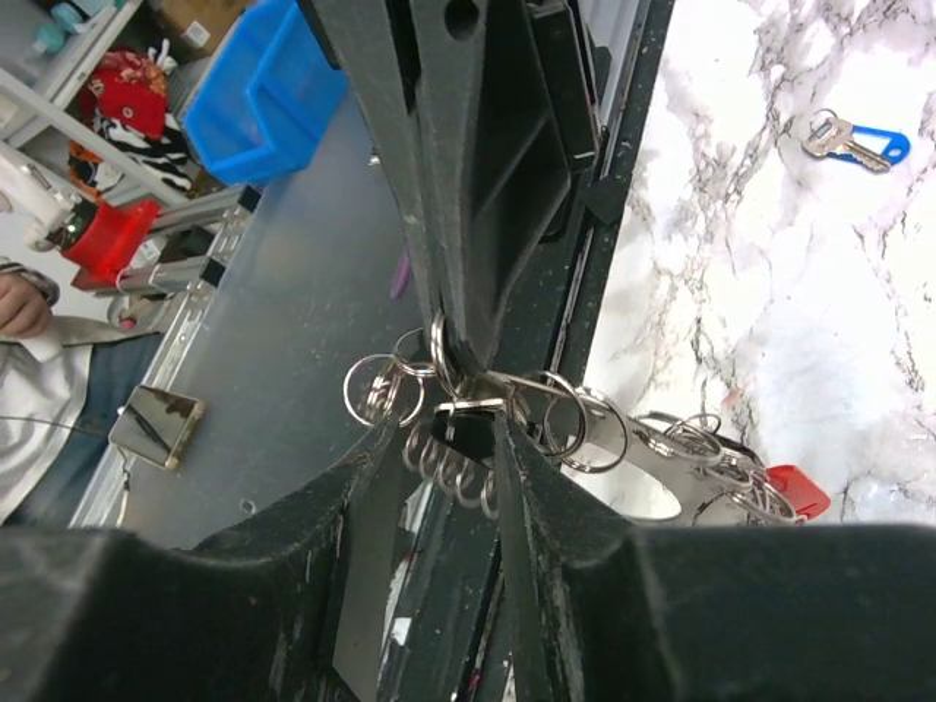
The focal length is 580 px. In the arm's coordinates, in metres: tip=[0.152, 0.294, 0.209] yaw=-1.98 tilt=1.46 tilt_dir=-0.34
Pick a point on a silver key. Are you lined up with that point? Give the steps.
Silver key: pixel (829, 138)
Spot straight below the gripper: (469, 443)
Offset right in the image ≈ 0.144 m
Offset up in the image ≈ 0.227 m
Image right, in the arm's axes = (cos(yaw), sin(yaw)) = (cos(-1.98), sin(-1.98)) = (-0.398, -0.917)
Image up, in the arm's axes = (-sin(yaw), cos(yaw)) = (0.917, -0.398)
Move = offset right · image right + offset up · image up = 0.144 · (-0.398, -0.917) + 0.227 · (0.917, -0.398) = (0.151, -0.222) m
New position = tip + move = (0.152, 0.294) + (0.151, -0.222) = (0.303, 0.072) m
Distance to move = √(0.151² + (-0.222)²) = 0.268 m
Lined up (within 0.02 m)? 0.268 ≥ 0.02, so no
